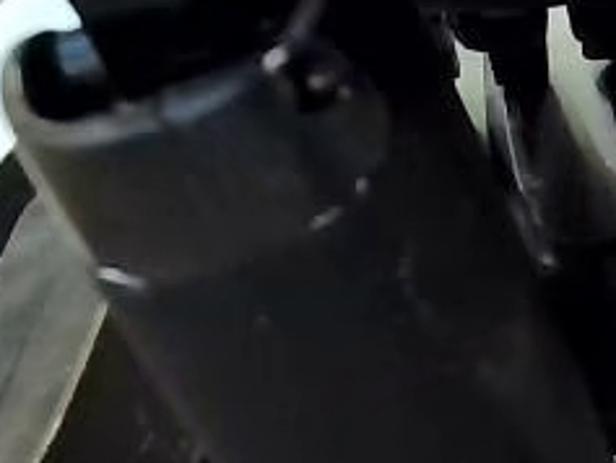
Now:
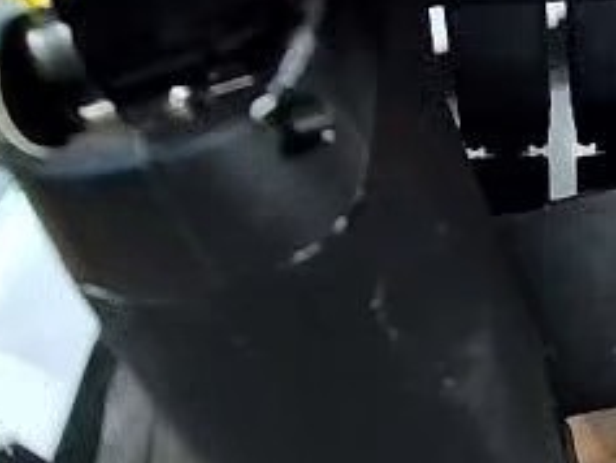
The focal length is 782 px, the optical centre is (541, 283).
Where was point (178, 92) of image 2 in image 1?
moved
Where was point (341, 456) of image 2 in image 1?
on the gripper
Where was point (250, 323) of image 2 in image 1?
on the gripper
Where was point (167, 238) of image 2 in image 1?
on the gripper
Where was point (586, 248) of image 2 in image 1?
moved
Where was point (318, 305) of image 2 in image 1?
on the gripper
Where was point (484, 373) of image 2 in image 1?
on the gripper
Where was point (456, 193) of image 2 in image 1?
on the gripper
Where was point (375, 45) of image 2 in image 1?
on the gripper
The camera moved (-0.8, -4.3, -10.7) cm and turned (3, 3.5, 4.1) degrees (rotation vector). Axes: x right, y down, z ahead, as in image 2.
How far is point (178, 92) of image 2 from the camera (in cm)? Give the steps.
Match in image 1: it moved, so can't triangulate
Depth by eye ≈ 5.8 cm
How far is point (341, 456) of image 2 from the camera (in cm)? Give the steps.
Match in image 1: it moves with the camera, so can't triangulate
Depth by eye ≈ 7.1 cm
